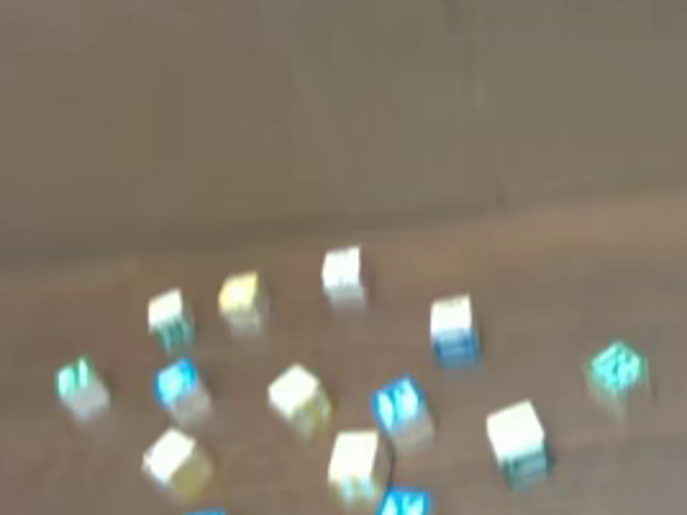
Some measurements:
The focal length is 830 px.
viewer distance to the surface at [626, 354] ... 49.9 cm.
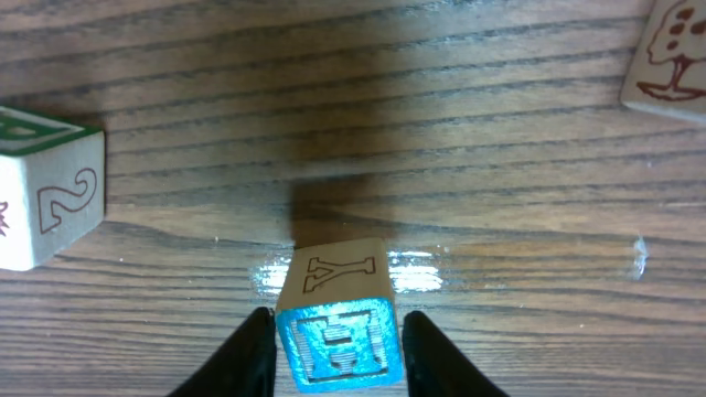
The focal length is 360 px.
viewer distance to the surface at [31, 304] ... 12.7 cm.
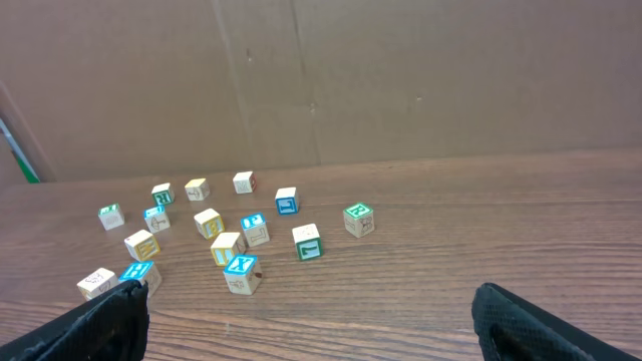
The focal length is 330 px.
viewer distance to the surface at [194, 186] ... 58.5 cm.
